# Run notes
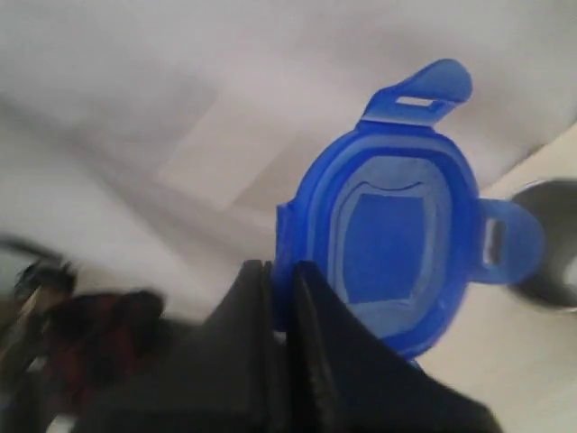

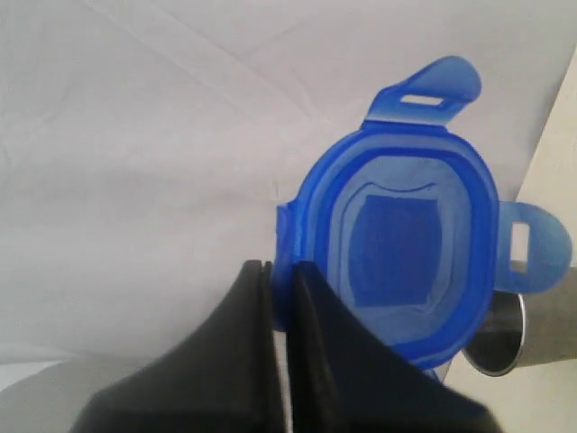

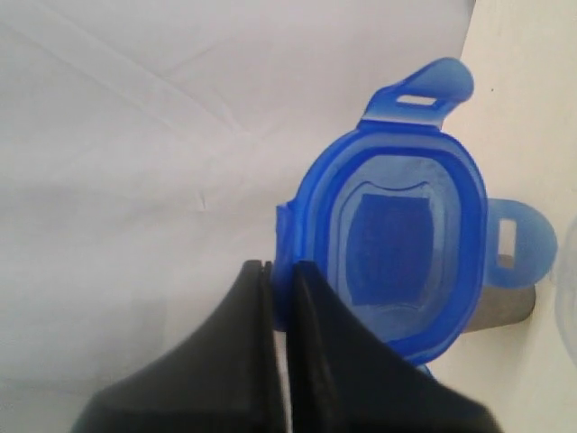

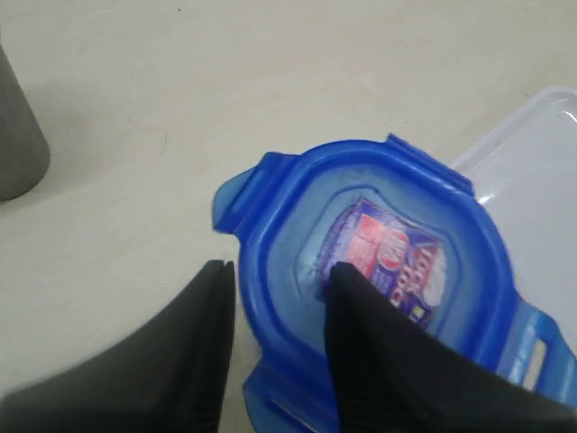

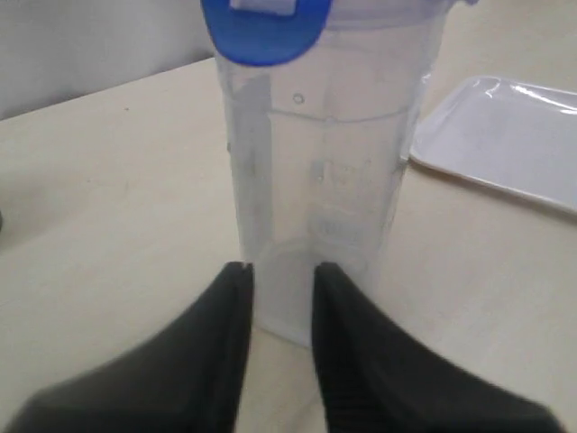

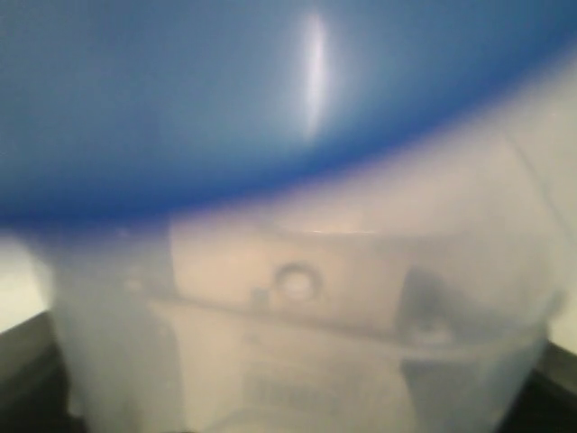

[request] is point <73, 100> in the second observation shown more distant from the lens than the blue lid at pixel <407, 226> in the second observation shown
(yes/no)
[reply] Yes
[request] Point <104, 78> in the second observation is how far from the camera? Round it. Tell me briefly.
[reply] Roughly 37 centimetres from the viewpoint.
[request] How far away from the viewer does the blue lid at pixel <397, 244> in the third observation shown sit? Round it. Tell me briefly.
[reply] Its depth is about 17 centimetres.
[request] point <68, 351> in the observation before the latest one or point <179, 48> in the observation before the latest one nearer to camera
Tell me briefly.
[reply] Point <68, 351> in the observation before the latest one is in front.
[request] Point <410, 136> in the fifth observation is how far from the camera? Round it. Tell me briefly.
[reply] It's about 37 centimetres away.
